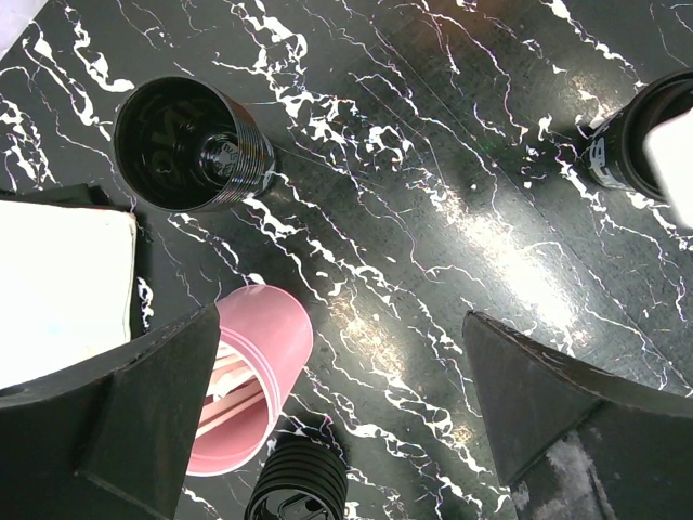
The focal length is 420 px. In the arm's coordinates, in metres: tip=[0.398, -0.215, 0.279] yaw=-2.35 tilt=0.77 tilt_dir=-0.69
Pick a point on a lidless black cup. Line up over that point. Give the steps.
Lidless black cup: at (193, 152)
Where the gripper would land: (368, 256)
Offset right in the picture ≈ -0.147 m
Offset up in the picture ≈ 0.091 m
Picture right, in the arm's axes = (cos(yaw), sin(yaw)) = (cos(-2.35), sin(-2.35)) = (-0.703, -0.711)
Picture up, in the arm's axes = (-sin(yaw), cos(yaw)) = (0.711, -0.703)
Move = offset right × picture right + offset up × picture up = -0.147 × (-0.703, -0.711) + 0.091 × (0.711, -0.703) = (0.168, 0.041) m
New position = tip + move = (0.398, -0.215) + (0.168, 0.041) = (0.566, -0.174) m
Distance to move = √(0.168² + 0.041²) = 0.173 m
Lined up before moving (within 0.02 m)? 0.173 ≥ 0.02, so no
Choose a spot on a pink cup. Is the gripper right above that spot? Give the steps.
Pink cup: at (263, 322)
Where the gripper would land: (368, 256)
Offset right in the picture ≈ -0.079 m
Offset up in the picture ≈ -0.047 m
Picture right, in the arm's axes = (cos(yaw), sin(yaw)) = (cos(-2.35), sin(-2.35)) = (-0.703, -0.711)
Picture up, in the arm's axes = (-sin(yaw), cos(yaw)) = (0.711, -0.703)
Move = offset right × picture right + offset up × picture up = -0.079 × (-0.703, -0.711) + (-0.047) × (0.711, -0.703) = (0.022, 0.089) m
New position = tip + move = (0.398, -0.215) + (0.022, 0.089) = (0.420, -0.126) m
Distance to move = √(0.022² + 0.089²) = 0.092 m
Lined up (within 0.02 m)? 0.092 ≥ 0.02, so no
